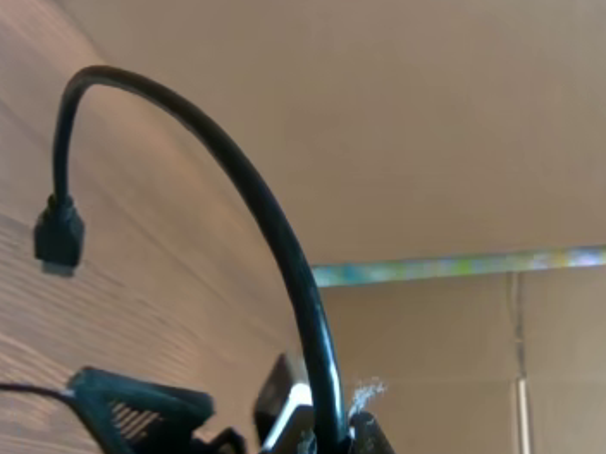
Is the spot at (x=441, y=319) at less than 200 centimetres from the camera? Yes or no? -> yes
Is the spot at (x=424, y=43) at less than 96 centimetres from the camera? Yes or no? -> yes
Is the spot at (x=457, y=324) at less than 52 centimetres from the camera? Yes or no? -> no
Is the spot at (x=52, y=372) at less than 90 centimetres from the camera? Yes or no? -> yes
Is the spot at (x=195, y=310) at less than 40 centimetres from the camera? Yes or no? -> no
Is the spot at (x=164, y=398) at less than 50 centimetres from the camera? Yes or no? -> yes
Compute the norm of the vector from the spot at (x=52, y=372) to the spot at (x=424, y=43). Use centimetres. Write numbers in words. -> fifty-six centimetres
